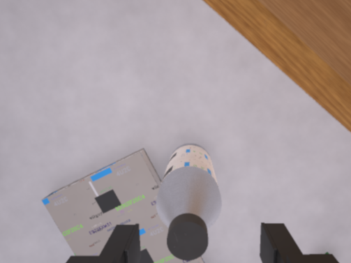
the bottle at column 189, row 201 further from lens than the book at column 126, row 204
No.
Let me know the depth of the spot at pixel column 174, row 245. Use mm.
Somewhere near 180 millimeters.
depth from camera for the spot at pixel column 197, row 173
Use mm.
It's 234 millimeters away.
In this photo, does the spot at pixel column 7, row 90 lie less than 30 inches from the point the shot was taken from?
Yes.
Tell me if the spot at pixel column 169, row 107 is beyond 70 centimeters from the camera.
No.
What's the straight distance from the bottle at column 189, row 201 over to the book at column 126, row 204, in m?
I'd say 0.185 meters.
